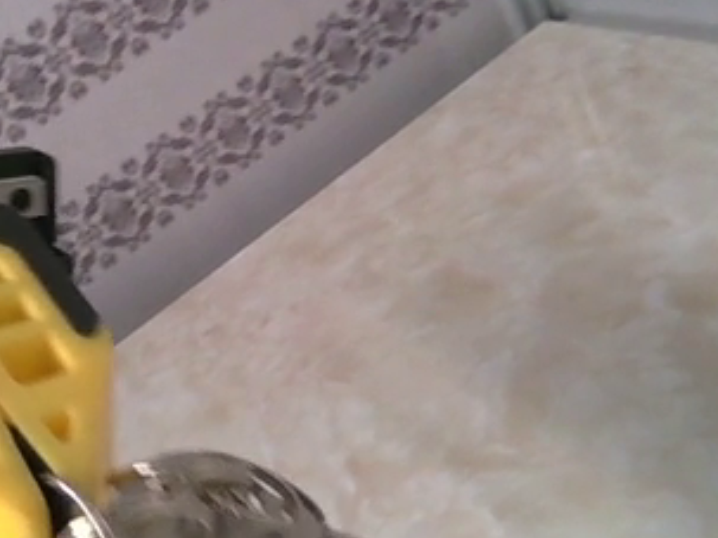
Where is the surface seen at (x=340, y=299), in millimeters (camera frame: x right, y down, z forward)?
(-14, 21, 652)

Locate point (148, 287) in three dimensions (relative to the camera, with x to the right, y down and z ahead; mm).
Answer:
(-182, 16, 792)

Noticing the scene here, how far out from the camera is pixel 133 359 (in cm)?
71.1

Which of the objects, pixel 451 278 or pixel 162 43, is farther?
pixel 162 43

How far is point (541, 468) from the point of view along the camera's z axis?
0.469 m

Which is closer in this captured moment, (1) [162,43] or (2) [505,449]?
(2) [505,449]

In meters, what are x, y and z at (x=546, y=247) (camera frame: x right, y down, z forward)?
(0.115, -0.014, 0.597)

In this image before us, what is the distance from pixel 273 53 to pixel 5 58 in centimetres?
22.3

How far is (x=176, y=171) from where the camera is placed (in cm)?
77.3

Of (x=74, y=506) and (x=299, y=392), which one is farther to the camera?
(x=299, y=392)

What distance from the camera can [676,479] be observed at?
43.3 cm

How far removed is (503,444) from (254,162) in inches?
15.74

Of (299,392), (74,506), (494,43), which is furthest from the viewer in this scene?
(494,43)

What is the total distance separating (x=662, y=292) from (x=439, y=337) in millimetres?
129

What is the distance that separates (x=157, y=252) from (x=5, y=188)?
593 millimetres

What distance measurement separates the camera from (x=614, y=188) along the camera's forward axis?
2.017 ft

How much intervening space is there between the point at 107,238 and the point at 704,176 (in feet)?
1.484

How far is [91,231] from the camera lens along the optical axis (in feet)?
2.468

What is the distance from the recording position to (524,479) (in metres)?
0.467

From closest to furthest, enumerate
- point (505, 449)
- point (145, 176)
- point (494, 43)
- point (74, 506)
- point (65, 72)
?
point (74, 506) < point (505, 449) < point (65, 72) < point (145, 176) < point (494, 43)

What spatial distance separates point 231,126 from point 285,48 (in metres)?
0.081

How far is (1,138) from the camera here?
2.274 ft

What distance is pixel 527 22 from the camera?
880 mm
